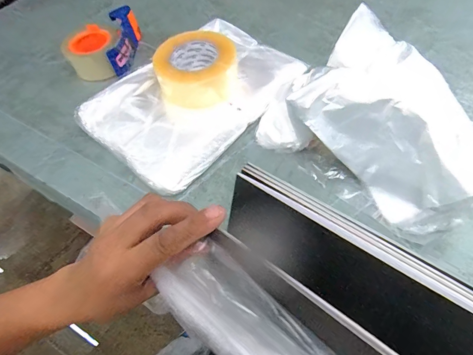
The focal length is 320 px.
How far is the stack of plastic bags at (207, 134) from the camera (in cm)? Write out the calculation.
Endpoints: (120, 159), (248, 35)
Physical size ≈ 30.1 cm
Size in pixels = √((248 - 120)² + (159 - 35)²) = 178 px
Depth = focal length × physical size / size in pixels = 320 × 30.1 / 178 = 54.1 cm
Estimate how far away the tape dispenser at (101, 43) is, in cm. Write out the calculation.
Endpoints: (68, 61), (138, 23)
Physical size ≈ 15.8 cm
Size in pixels = √((138 - 68)² + (61 - 23)²) = 80 px
Depth = focal length × physical size / size in pixels = 320 × 15.8 / 80 = 63.2 cm
